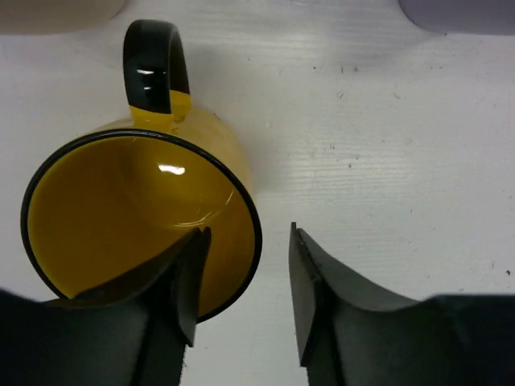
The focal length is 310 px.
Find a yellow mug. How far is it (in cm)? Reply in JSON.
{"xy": [162, 173], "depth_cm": 18.4}
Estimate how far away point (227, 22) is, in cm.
16.5
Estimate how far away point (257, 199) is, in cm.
20.5
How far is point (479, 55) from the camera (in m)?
0.177
